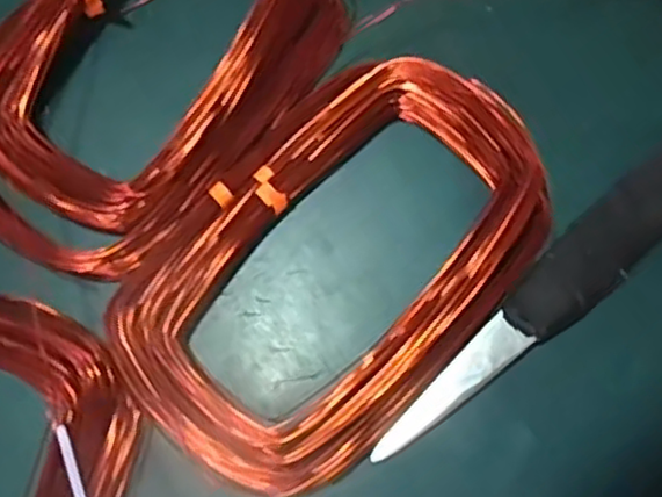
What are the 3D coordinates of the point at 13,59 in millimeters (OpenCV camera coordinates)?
(-130, -78, 335)

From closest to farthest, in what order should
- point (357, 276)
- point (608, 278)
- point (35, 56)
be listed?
1. point (608, 278)
2. point (35, 56)
3. point (357, 276)

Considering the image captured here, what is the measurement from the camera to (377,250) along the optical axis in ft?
1.782

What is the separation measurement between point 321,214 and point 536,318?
0.857 feet

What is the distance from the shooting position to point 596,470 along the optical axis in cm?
29.5

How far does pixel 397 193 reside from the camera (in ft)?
1.760

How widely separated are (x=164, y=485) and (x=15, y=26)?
197 millimetres

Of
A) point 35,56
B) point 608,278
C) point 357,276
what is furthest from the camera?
point 357,276

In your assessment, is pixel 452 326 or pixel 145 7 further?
pixel 145 7

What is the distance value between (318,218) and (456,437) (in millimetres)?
263

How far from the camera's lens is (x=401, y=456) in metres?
0.302

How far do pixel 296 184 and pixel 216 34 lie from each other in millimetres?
83

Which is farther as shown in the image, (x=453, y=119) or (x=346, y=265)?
(x=346, y=265)

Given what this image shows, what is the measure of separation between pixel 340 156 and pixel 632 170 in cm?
11.9

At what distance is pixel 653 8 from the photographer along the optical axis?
0.326 metres

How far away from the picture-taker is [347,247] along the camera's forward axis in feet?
1.790

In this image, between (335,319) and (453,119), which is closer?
(453,119)

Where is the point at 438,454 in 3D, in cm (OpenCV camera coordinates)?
(4.2, 7.9, 30.2)

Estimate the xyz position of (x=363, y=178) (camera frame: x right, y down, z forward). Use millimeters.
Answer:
(23, -48, 534)

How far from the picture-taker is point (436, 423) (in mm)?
304

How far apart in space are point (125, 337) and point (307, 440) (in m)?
0.078

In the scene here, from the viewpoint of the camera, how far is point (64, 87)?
0.352 metres

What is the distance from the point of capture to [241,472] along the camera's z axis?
0.296 metres
